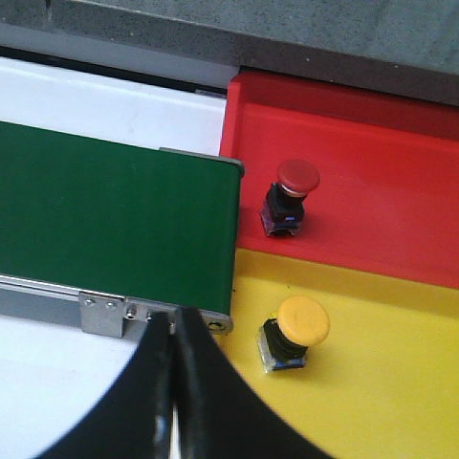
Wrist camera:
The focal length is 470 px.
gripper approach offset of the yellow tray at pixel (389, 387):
217 millimetres
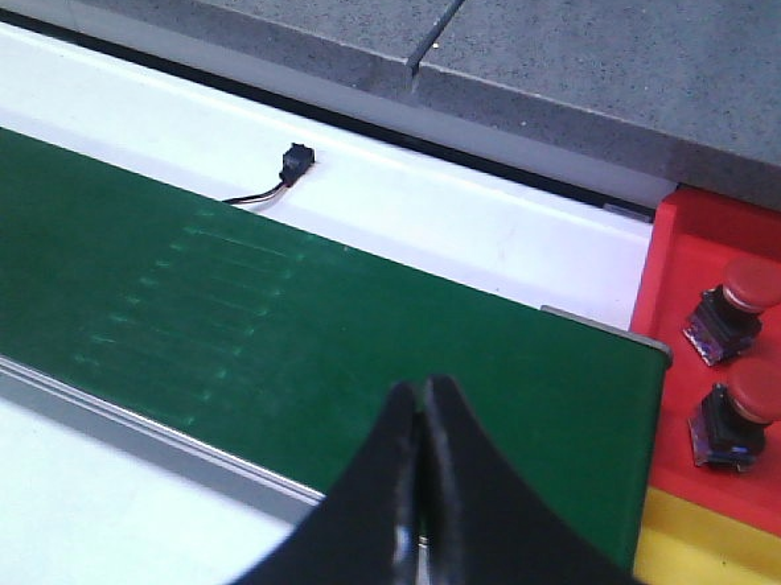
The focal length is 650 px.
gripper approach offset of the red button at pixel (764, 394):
204 millimetres
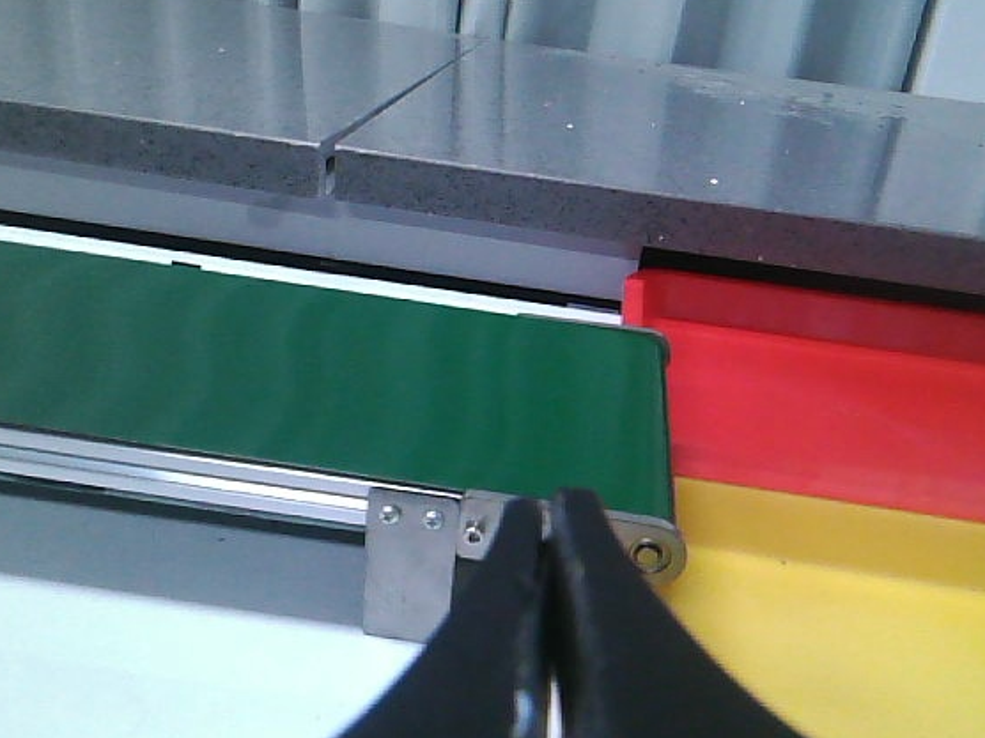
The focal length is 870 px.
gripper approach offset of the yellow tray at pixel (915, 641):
196 millimetres
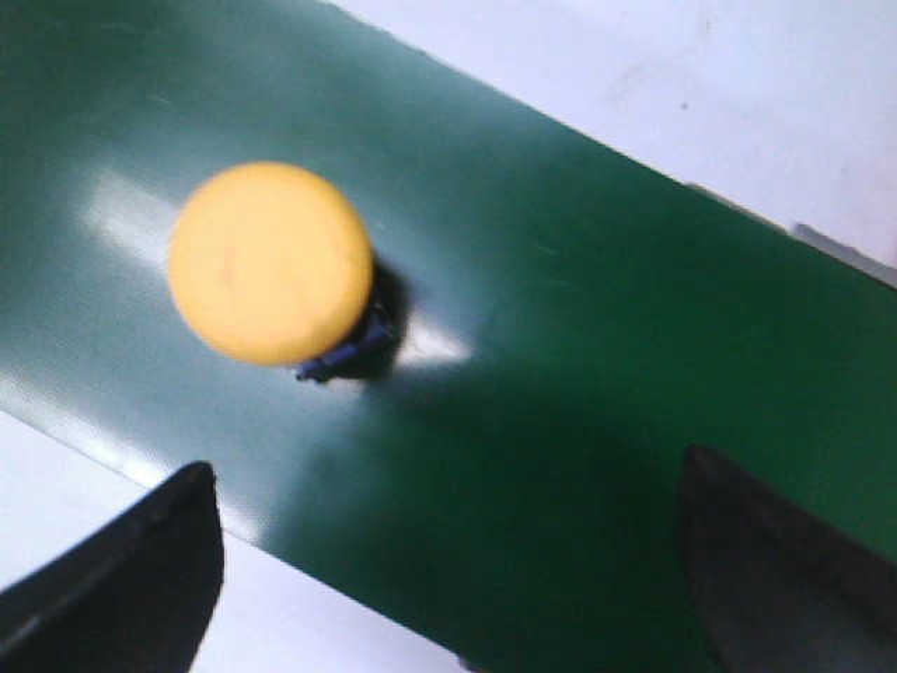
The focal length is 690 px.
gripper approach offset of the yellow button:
20 millimetres
